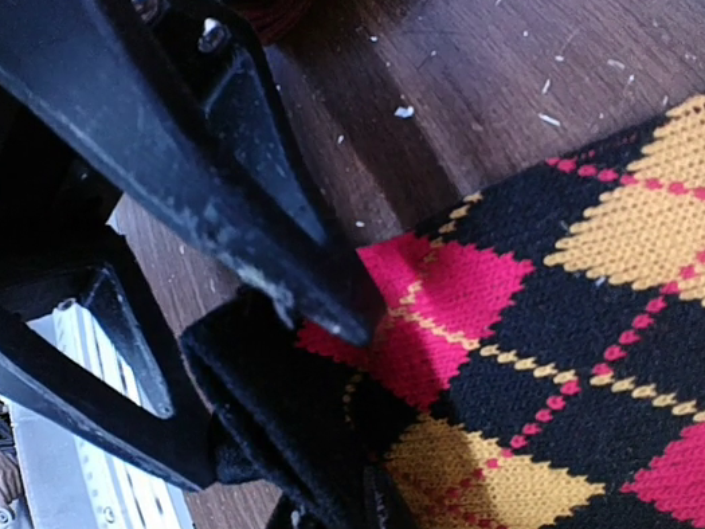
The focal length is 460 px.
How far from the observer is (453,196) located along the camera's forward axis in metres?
0.090

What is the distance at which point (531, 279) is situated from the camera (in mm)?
69

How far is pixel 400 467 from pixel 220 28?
0.311ft

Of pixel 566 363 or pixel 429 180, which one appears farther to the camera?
pixel 429 180

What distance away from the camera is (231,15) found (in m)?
0.084

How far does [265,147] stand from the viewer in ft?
0.275

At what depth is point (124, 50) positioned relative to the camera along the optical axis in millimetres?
47

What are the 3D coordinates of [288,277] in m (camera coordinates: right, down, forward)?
(-0.009, 0.002, 0.060)

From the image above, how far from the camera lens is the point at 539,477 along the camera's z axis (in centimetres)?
6.6

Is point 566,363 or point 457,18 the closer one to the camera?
point 566,363

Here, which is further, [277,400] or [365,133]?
[365,133]

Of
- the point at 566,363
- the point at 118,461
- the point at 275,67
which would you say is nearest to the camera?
the point at 566,363

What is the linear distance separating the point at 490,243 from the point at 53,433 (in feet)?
1.266

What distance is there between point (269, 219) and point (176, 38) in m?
0.045

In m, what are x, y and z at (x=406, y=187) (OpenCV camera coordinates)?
(0.012, -0.017, 0.098)

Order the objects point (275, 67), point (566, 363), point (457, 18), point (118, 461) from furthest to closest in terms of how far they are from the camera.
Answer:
1. point (118, 461)
2. point (275, 67)
3. point (457, 18)
4. point (566, 363)

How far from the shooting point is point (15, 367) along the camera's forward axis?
0.067 meters

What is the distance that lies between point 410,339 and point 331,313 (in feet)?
0.086

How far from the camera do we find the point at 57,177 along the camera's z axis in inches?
3.46

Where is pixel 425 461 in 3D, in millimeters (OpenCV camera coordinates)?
(14, 37, 80)

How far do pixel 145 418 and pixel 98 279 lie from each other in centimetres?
4.5

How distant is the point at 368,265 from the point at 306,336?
19mm

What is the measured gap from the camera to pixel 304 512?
70 millimetres
